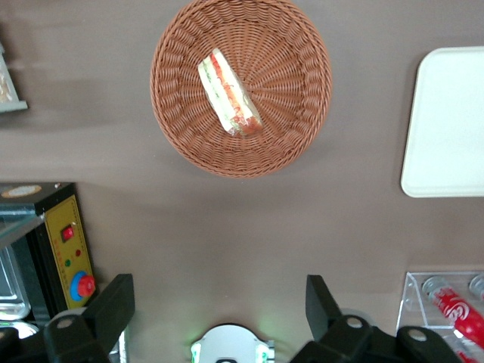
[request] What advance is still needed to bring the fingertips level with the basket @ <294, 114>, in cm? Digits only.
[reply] 38.2
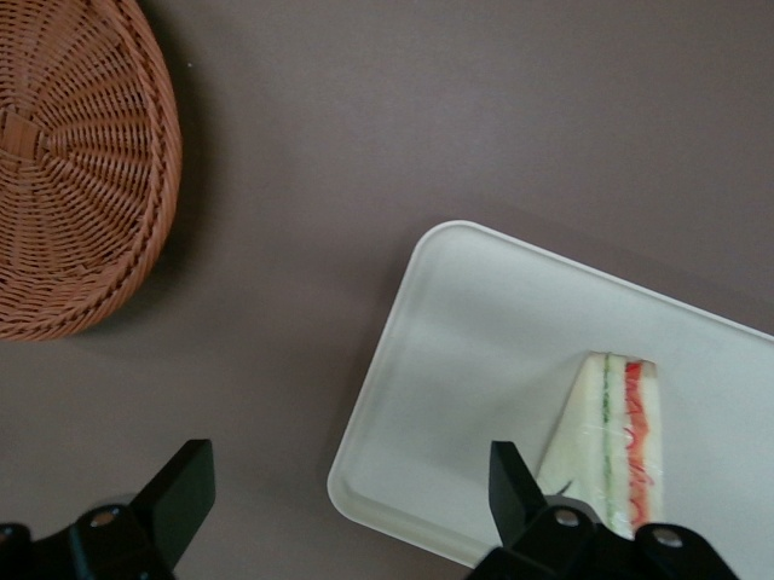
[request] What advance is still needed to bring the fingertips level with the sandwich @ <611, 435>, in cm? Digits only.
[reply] 13.3
